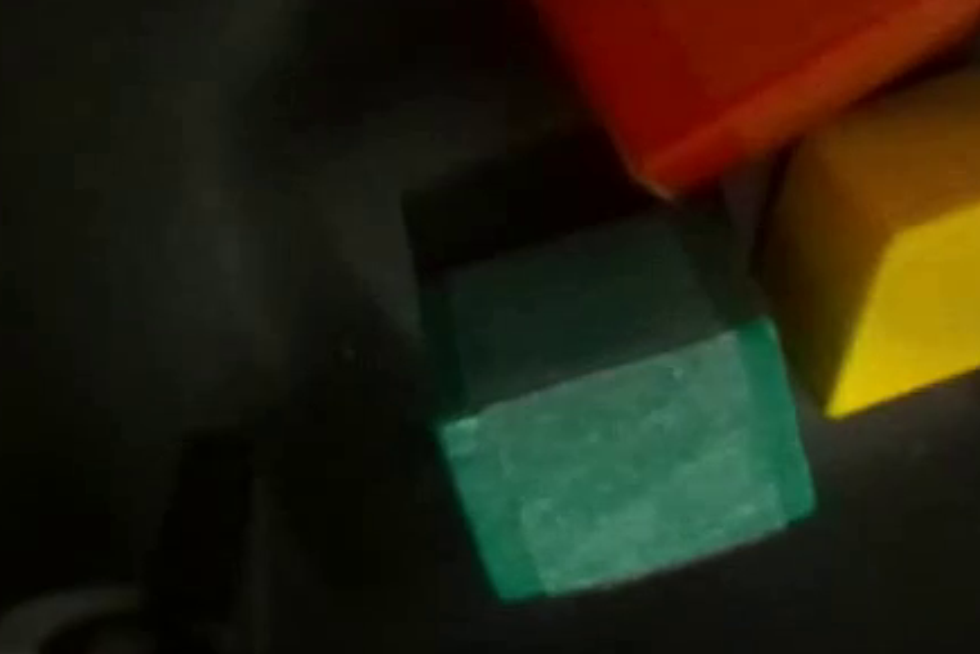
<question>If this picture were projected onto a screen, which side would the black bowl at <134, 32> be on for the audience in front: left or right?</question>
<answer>Left</answer>
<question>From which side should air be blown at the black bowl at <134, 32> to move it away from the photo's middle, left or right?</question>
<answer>Right</answer>
